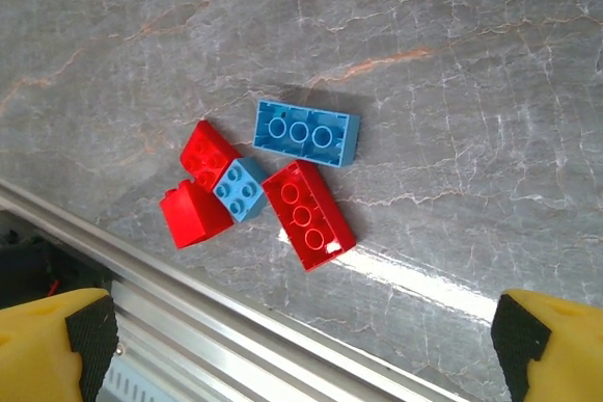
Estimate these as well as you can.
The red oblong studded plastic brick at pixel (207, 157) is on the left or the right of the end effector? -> Left.
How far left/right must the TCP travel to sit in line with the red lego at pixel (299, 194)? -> 0.2 cm to the left.
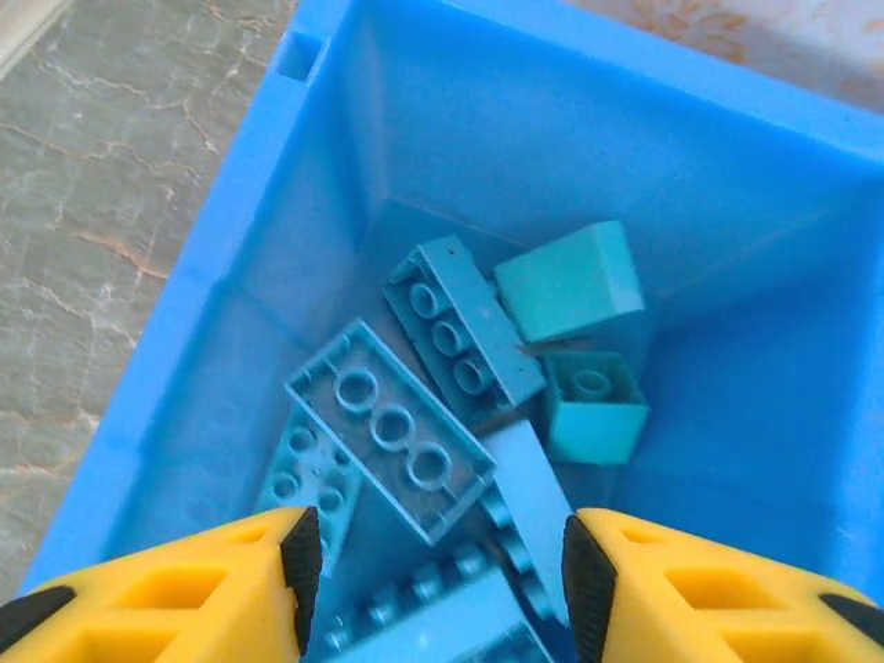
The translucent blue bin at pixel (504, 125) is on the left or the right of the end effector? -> Right.
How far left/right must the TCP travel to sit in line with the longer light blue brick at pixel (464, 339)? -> 0.7 cm to the right.
